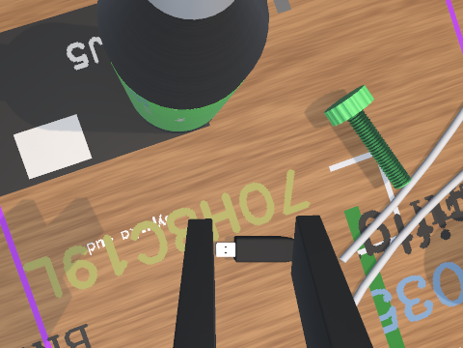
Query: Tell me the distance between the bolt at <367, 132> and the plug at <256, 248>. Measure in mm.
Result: The distance separating the bolt at <367, 132> and the plug at <256, 248> is roughly 98 mm.
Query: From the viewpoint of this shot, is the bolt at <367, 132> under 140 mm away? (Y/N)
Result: N.
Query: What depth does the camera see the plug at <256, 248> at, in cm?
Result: The estimated depth of the plug at <256, 248> from the camera is 27.0 cm.
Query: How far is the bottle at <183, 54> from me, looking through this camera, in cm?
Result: Relative to the camera, the bottle at <183, 54> sits at a depth of 13.1 cm.
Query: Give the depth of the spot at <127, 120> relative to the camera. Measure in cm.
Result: The z-distance from the camera to the spot at <127, 120> is 27.0 cm.
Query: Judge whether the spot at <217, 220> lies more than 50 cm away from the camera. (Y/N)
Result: N.
